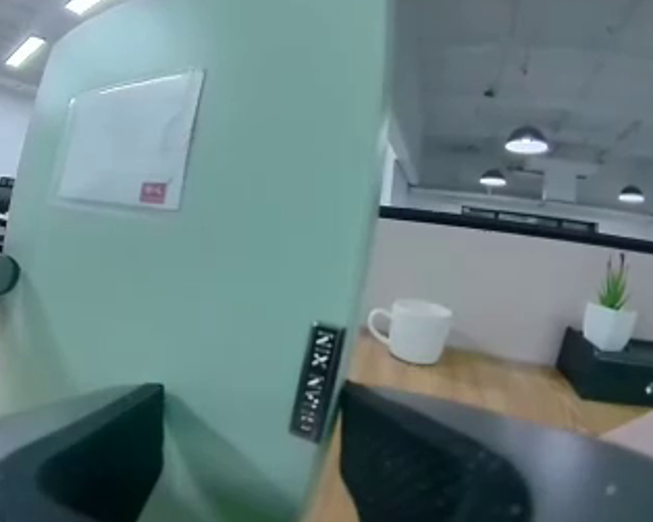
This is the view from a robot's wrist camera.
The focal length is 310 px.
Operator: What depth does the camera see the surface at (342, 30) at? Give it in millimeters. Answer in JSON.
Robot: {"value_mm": 78}
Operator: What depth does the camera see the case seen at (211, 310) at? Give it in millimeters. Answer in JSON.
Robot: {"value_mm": 88}
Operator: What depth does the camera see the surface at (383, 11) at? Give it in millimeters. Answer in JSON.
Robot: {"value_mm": 77}
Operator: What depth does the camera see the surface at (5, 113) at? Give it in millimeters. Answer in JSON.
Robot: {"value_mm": 2920}
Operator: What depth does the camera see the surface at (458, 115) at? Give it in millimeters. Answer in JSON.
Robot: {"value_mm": 4695}
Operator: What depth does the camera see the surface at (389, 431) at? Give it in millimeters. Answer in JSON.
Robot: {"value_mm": 73}
